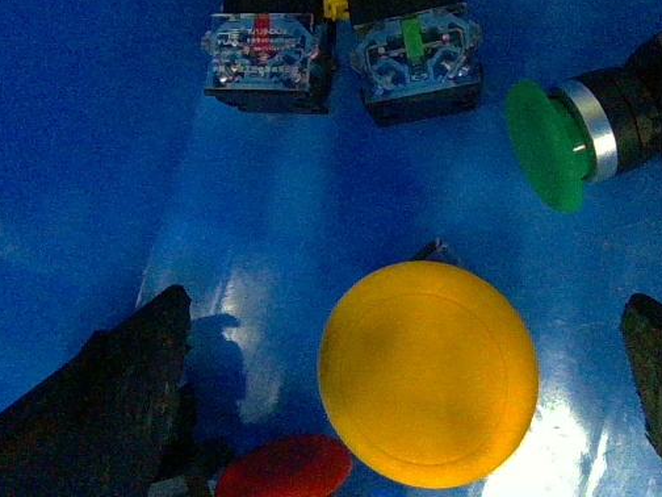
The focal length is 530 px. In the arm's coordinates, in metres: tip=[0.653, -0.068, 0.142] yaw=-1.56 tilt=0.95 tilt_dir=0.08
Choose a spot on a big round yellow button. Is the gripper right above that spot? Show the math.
Big round yellow button: at (428, 378)
Spot straight below the gripper: (397, 296)
Offset right in the picture ~ 0.005 m
Offset up in the picture ~ -0.015 m
Picture right, in the arm's axes = (cos(yaw), sin(yaw)) = (cos(-1.56), sin(-1.56)) = (0.011, -1.000)
Picture up, in the arm's axes = (-sin(yaw), cos(yaw)) = (1.000, 0.011)
Move = offset right * picture right + offset up * picture up = 0.005 * (0.011, -1.000) + (-0.015) * (1.000, 0.011) = (-0.015, -0.005) m
Goal = tip + move = (0.653, -0.068) + (-0.015, -0.005) = (0.638, -0.073) m
Length of the move = sqrt((-0.015)**2 + (-0.005)**2) = 0.016 m
Lined up (within 0.02 m)? 0.016 < 0.02, so yes
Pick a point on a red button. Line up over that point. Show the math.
Red button: at (285, 468)
Spot straight below the gripper: (397, 296)
Offset right in the picture ~ -0.029 m
Offset up in the picture ~ -0.035 m
Picture right, in the arm's axes = (cos(yaw), sin(yaw)) = (cos(-1.56), sin(-1.56)) = (0.011, -1.000)
Picture up, in the arm's axes = (-sin(yaw), cos(yaw)) = (1.000, 0.011)
Move = offset right * picture right + offset up * picture up = -0.029 * (0.011, -1.000) + (-0.035) * (1.000, 0.011) = (-0.035, 0.029) m
Goal = tip + move = (0.653, -0.068) + (-0.035, 0.029) = (0.618, -0.039) m
Length of the move = sqrt((-0.035)**2 + 0.029**2) = 0.045 m
Lined up before the move (within 0.02 m)? 0.045 >= 0.02, so no
